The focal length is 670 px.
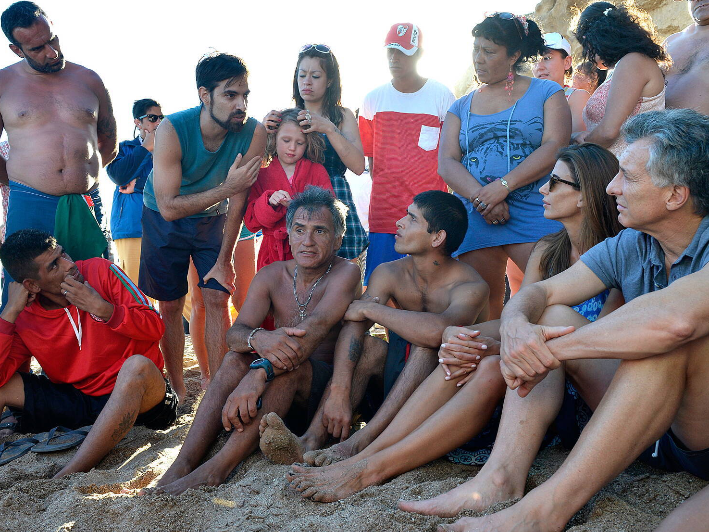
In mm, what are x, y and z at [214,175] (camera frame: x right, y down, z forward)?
(-878, -564, 4164)

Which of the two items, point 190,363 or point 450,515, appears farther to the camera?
point 190,363

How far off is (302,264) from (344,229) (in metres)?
0.41

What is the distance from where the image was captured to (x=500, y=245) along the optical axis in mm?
3662

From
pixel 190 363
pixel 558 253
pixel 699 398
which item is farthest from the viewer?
pixel 190 363

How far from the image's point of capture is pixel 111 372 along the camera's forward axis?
354cm

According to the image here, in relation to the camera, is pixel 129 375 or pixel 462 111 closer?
pixel 129 375

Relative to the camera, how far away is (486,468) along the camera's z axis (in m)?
2.20

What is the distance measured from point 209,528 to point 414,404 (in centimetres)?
90

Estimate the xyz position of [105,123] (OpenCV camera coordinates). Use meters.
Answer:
(-1.65, -0.95, 4.40)

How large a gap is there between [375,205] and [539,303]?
79.6 inches

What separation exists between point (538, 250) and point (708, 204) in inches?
35.6

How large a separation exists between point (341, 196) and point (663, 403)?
8.60ft

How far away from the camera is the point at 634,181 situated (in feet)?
7.13

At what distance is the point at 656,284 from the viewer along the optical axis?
2.28 m

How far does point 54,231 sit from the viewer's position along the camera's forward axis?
3.96 m

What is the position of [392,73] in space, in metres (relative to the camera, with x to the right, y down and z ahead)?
(0.25, -1.28, 4.44)

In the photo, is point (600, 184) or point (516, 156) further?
point (516, 156)

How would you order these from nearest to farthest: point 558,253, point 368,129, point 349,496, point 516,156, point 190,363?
point 349,496
point 558,253
point 516,156
point 368,129
point 190,363

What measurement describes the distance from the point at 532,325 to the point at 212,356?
7.82 feet

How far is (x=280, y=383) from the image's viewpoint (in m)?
3.07

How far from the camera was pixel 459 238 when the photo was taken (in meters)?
3.46

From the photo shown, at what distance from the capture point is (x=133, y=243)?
5.81 meters
